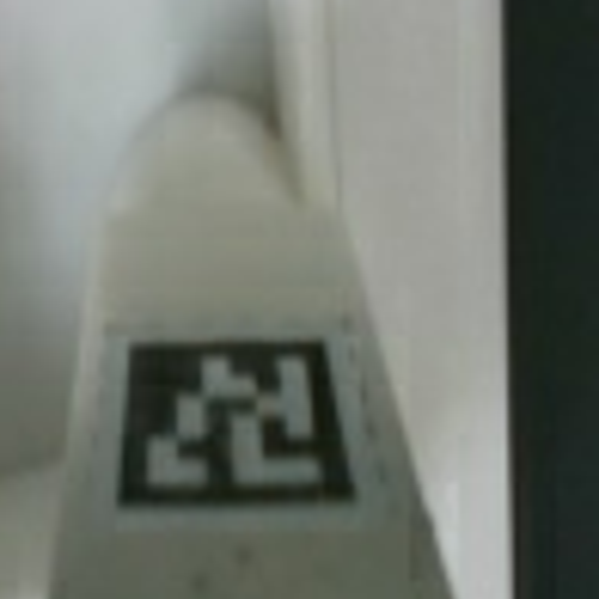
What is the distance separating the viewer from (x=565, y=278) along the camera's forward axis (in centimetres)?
16.3

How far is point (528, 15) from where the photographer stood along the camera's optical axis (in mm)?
153

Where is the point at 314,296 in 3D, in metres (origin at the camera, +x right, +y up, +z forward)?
(0.002, 0.000, 0.100)

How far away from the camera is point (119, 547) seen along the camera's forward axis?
0.075 metres

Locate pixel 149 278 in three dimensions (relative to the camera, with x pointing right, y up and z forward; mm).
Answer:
(-16, 1, 99)

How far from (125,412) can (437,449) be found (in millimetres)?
57

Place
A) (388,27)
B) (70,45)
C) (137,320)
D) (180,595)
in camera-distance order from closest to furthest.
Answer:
(180,595)
(137,320)
(388,27)
(70,45)

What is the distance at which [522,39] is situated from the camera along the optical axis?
0.502 feet

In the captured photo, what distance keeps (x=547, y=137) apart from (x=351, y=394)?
3.05 inches

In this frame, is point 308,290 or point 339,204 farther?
point 339,204

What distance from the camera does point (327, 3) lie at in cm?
11.8

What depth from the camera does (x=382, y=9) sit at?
118 millimetres

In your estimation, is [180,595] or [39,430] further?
[39,430]

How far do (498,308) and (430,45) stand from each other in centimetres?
2.2

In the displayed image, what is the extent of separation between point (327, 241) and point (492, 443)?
1.21 inches

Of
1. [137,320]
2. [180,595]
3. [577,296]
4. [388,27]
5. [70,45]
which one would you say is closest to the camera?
[180,595]

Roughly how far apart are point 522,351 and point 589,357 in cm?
1.1

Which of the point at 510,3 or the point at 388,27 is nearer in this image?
the point at 388,27

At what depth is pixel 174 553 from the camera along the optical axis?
0.075m

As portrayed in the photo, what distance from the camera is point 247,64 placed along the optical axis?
0.145m

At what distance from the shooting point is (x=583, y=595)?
175mm

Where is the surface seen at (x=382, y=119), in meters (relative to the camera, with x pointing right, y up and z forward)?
(0.010, 0.012, 0.121)
